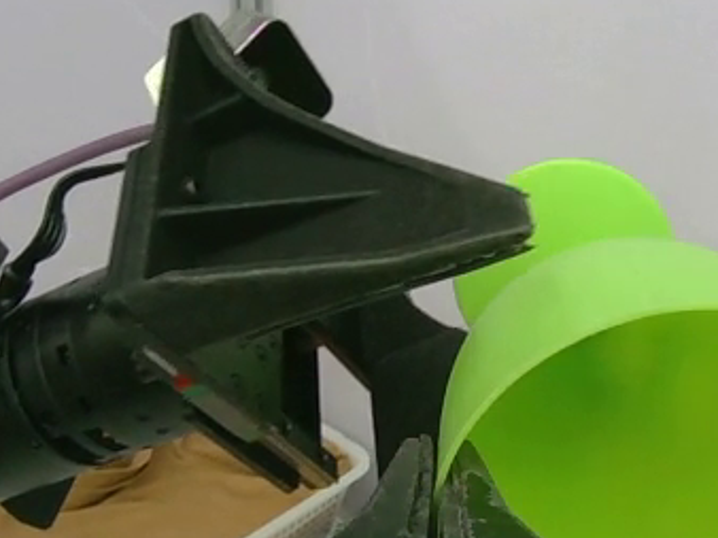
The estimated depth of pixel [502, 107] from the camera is 26.0 inches.
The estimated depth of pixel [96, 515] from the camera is 32.8 inches.
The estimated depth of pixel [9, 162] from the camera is 31.1 inches.
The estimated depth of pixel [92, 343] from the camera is 9.2 inches.
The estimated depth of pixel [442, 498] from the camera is 4.4 inches.
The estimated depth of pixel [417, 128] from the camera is 29.1 inches.
